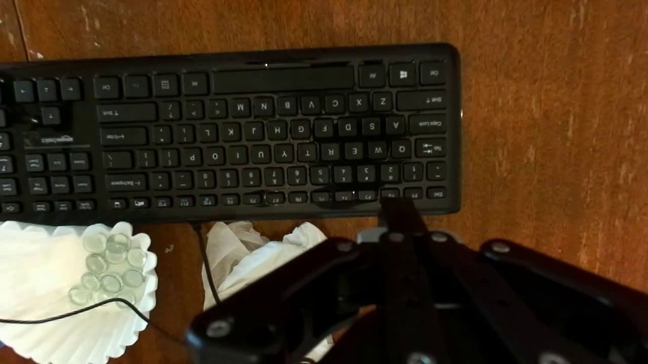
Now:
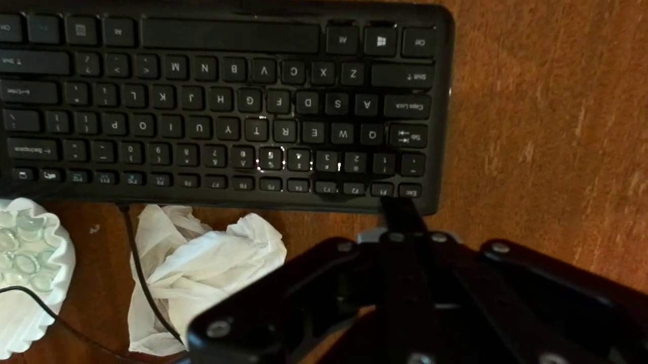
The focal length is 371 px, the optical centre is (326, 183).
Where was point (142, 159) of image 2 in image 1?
[214, 184]
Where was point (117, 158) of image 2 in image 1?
[193, 184]
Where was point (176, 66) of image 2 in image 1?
[241, 107]
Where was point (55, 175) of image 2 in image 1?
[144, 202]
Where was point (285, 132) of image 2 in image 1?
[331, 152]
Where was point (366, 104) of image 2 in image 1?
[395, 124]
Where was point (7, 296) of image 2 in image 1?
[105, 308]
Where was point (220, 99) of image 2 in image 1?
[277, 130]
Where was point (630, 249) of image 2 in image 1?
[629, 230]
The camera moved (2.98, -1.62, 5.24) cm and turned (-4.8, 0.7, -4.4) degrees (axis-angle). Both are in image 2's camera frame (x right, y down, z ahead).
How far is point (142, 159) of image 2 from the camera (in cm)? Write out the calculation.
Same point in image 1: (214, 184)
Lens distortion: small
Without the rotation = (214, 184) rotated by (4.8, -0.7, 4.4) degrees = (210, 144)
Shift in x = 210 − 142 = 68 px
Pixels from centre = 210 − 326 = -116 px
Depth = (focal length × move right − pixels from centre × move ahead) ÷ shift = (371 × 2.98 − (-116) × 5.24) ÷ 68 = (1105.58 − (-607.84)) ÷ 68 = 1713.42 ÷ 68 = 25.2 cm
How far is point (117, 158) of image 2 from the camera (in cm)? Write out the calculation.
Same point in image 1: (193, 184)
Lens distortion: small
Without the rotation = (193, 184) rotated by (4.8, -0.7, 4.4) degrees = (189, 142)
Shift in x = 189 − 117 = 72 px
Pixels from centre = 189 − 326 = -137 px
Depth = (focal length × move right − pixels from centre × move ahead) ÷ shift = (371 × 2.98 − (-137) × 5.24) ÷ 72 = (1105.58 − (-717.88)) ÷ 72 = 1823.46 ÷ 72 = 25.3 cm
